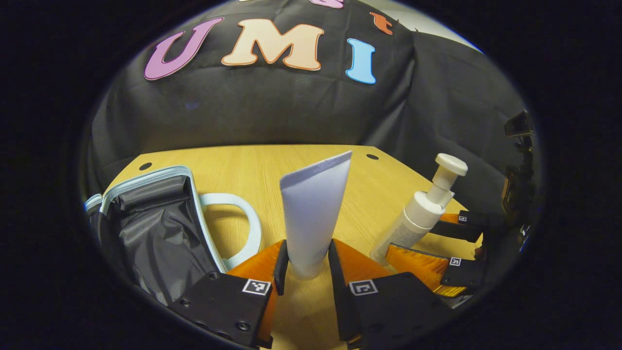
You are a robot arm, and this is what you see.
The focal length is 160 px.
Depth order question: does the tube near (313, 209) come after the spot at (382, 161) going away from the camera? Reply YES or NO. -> NO
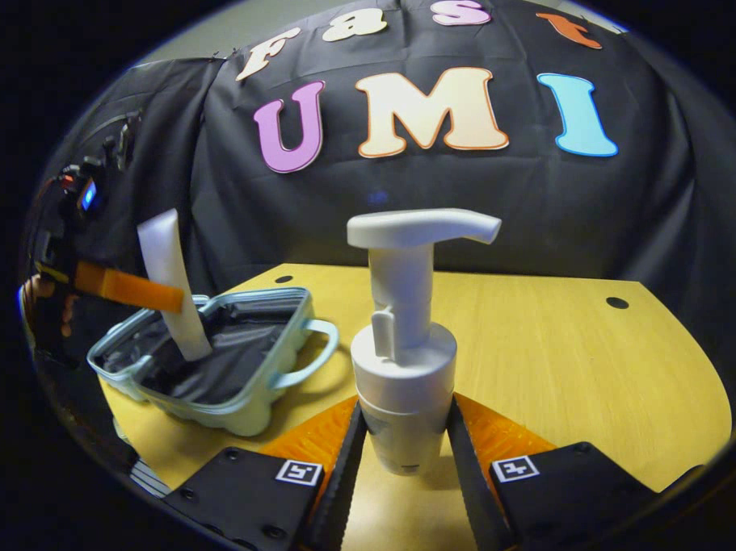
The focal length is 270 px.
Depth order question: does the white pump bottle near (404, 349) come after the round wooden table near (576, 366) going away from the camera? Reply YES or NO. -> NO
